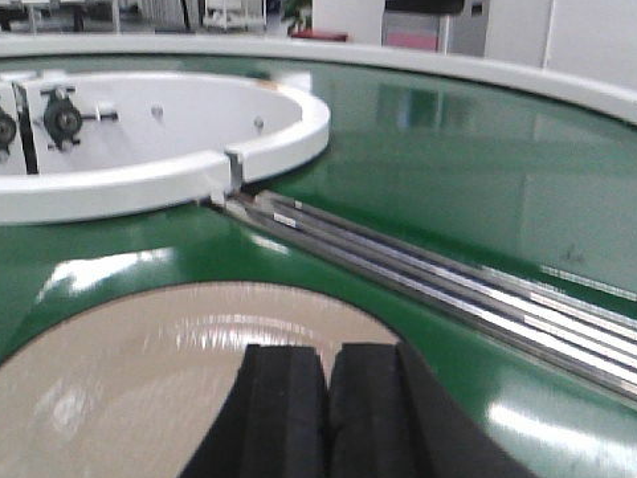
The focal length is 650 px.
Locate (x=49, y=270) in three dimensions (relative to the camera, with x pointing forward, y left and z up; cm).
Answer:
(52.9, 21.5, -2.5)

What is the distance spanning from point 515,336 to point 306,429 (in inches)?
15.22

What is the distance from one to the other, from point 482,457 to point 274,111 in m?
0.98

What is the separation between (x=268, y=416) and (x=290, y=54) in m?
1.54

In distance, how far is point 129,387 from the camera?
1.175 ft

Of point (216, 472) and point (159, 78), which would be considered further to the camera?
point (159, 78)

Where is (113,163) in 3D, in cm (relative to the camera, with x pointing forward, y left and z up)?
(113.9, 35.6, 13.1)

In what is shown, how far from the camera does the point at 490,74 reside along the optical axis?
4.292 feet

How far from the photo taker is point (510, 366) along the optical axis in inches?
16.54

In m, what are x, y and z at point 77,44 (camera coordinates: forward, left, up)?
(1.537, 0.566, 0.458)

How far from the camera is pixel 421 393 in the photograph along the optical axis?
0.10m

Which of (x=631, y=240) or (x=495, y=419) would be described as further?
(x=631, y=240)

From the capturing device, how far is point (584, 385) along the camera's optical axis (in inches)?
15.82

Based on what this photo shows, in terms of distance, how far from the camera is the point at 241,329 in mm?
396

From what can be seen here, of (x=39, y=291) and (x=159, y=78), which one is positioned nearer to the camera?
(x=39, y=291)

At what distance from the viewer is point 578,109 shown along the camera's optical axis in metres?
1.10

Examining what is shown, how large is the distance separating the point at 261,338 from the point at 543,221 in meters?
0.37

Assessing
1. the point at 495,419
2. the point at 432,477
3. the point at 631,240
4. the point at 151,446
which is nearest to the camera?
the point at 432,477

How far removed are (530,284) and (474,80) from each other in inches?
35.40

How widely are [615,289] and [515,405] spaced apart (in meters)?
0.19

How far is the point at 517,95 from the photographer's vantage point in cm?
119.6

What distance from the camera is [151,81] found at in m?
1.11

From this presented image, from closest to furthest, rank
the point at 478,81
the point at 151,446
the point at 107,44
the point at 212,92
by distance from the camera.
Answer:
the point at 151,446
the point at 212,92
the point at 478,81
the point at 107,44
